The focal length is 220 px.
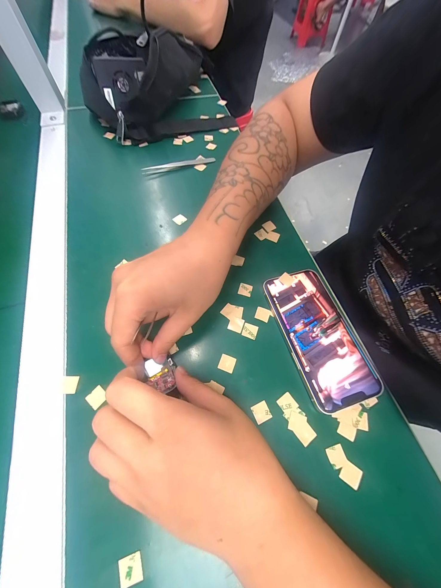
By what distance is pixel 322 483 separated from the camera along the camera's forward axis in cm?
17.9

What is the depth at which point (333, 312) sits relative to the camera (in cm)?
23.9

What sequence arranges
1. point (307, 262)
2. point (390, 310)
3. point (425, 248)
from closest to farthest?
point (425, 248) → point (390, 310) → point (307, 262)

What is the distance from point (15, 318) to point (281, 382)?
105.1 cm

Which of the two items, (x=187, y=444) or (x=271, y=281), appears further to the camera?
(x=271, y=281)

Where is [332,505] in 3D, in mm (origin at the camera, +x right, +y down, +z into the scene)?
(90, 170, 174)

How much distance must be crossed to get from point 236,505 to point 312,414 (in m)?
0.109

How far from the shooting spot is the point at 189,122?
39.2cm

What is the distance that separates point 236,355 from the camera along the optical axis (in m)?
0.222

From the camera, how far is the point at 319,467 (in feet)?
0.603

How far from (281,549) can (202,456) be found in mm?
62

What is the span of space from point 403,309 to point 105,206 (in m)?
0.386

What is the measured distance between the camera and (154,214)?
0.994 ft

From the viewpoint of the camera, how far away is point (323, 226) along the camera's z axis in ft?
4.453

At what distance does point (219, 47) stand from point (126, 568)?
3.401 ft

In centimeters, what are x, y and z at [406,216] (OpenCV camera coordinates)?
(16.1, -6.7, 18.8)

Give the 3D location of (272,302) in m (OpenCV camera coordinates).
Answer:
(0.058, 0.010, 0.242)

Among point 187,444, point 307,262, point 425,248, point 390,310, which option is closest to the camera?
point 187,444

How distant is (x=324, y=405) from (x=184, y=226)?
260 mm

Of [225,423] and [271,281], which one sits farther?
[271,281]

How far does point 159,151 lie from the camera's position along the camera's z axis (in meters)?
0.369

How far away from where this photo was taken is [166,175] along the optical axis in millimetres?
340
